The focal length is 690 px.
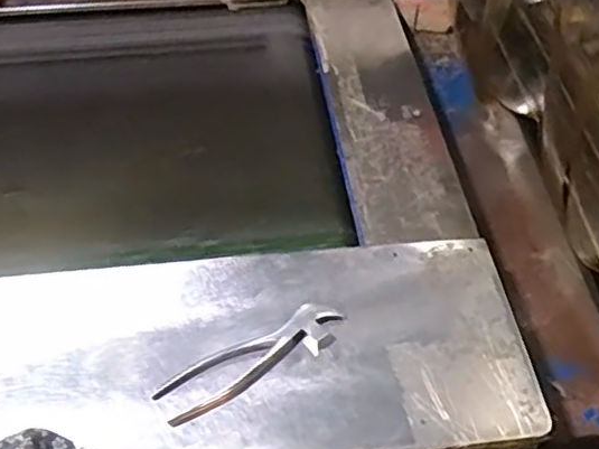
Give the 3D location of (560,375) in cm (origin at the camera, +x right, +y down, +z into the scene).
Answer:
(28.1, 16.3, 73.9)

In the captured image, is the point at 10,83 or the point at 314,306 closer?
the point at 314,306

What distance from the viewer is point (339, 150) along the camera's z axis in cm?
85.4

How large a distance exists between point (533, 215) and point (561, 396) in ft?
0.815

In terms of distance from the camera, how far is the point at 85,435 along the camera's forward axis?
61.1 cm

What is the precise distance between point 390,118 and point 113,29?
427mm

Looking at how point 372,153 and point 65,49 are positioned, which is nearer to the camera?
point 372,153

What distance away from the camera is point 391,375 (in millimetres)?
653

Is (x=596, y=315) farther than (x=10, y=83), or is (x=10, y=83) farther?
(x=10, y=83)

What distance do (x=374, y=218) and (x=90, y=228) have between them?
0.328m

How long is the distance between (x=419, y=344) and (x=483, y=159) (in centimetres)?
34.6

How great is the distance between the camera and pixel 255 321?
0.681m

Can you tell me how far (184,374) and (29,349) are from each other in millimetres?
151

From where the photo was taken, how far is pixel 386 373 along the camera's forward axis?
25.76 inches

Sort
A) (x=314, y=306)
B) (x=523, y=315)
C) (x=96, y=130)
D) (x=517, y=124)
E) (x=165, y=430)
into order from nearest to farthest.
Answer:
1. (x=165, y=430)
2. (x=314, y=306)
3. (x=523, y=315)
4. (x=96, y=130)
5. (x=517, y=124)

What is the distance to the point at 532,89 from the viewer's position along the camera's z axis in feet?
3.265

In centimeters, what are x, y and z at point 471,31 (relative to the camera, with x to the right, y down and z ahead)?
(26.3, -29.3, 105.6)

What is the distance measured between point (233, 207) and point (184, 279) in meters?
0.139

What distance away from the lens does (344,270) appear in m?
0.717

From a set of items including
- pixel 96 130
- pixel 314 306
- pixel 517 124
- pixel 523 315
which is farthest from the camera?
pixel 517 124

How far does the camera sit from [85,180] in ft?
2.735

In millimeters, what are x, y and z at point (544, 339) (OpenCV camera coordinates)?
(273, 128, 765)

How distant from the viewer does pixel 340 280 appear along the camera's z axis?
2.329 feet
